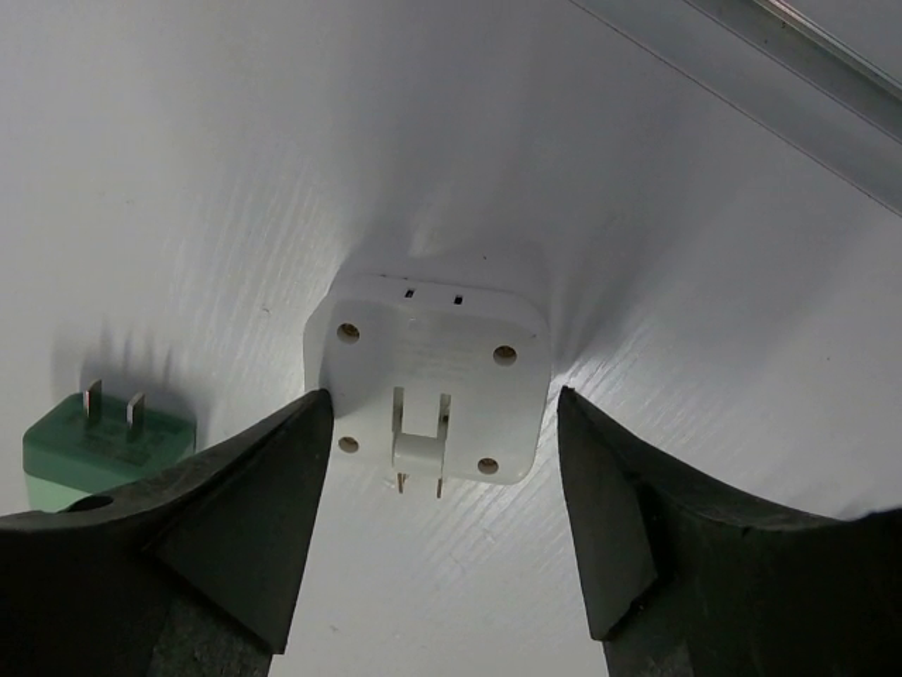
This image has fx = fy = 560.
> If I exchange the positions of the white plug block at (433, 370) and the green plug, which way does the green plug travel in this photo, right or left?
right
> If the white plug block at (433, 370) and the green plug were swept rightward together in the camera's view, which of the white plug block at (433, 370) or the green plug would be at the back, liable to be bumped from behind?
the green plug
